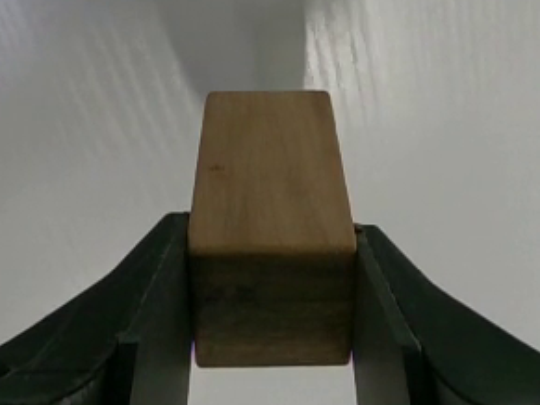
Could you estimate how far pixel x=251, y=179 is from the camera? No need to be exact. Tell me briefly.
142 mm from the camera.
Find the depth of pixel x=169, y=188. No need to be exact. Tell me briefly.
Pixel x=169, y=188 sits about 220 mm away.
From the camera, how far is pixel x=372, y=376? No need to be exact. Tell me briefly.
About 111 mm from the camera.
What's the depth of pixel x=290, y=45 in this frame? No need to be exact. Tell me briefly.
It's 194 mm away.
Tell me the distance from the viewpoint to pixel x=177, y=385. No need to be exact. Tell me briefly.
Roughly 117 mm.
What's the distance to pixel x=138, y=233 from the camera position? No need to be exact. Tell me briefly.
230 mm, roughly.
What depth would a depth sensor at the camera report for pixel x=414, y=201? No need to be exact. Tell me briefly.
I'd estimate 228 mm.
